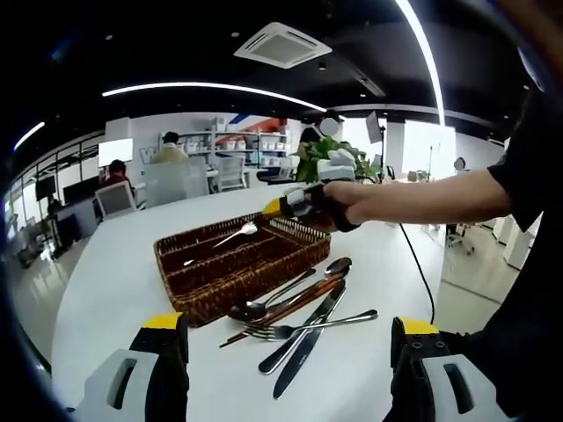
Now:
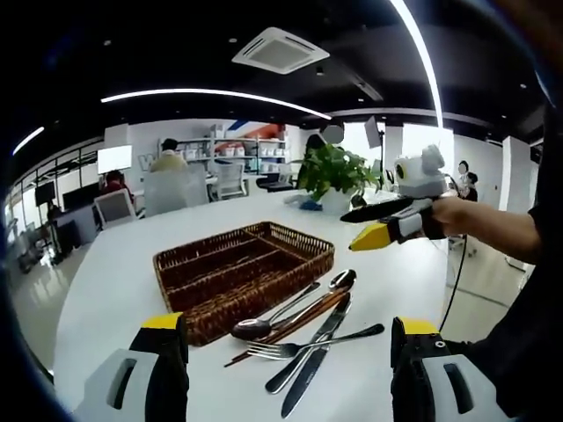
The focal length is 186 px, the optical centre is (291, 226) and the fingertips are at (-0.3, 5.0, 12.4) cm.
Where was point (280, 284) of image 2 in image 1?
[276, 268]
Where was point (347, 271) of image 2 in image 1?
[343, 258]
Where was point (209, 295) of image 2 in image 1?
[208, 279]
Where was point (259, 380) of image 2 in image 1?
[252, 360]
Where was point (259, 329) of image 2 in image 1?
[255, 311]
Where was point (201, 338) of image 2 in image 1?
[198, 319]
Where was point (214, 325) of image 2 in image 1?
[211, 306]
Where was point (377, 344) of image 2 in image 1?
[371, 329]
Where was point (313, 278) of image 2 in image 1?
[309, 264]
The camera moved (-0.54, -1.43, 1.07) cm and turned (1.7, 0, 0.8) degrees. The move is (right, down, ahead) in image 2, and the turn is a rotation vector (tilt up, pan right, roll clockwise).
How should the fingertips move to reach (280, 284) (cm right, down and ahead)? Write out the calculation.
Match in image 1: (276, 268)
Lens distortion: too large to triangulate
Depth by eye ≈ 28.1 cm
Right of the camera ≈ -1.8 cm
Down from the camera ≈ 9.1 cm
Offset = (right, down, depth) - fingertips = (-1.8, 9.1, 28.1) - (-0.3, 5.0, 12.4) = (-1.5, 4.1, 15.7) cm
Would closing now pinch that exact spot? no
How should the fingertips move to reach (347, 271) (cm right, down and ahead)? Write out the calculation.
Match in image 1: (343, 258)
Lens distortion: small
Without the rotation = (343, 258) rotated by (-1.7, 0, -0.8) degrees = (344, 263)
Shift in y = 263 - 271 = -8 px, too small to triangulate
Depth by eye ≈ 33.8 cm
Right of the camera ≈ 10.8 cm
Down from the camera ≈ 8.6 cm
Offset = (right, down, depth) - fingertips = (10.8, 8.6, 33.8) - (-0.3, 5.0, 12.4) = (11.1, 3.6, 21.4) cm
Would closing now pinch that exact spot? no
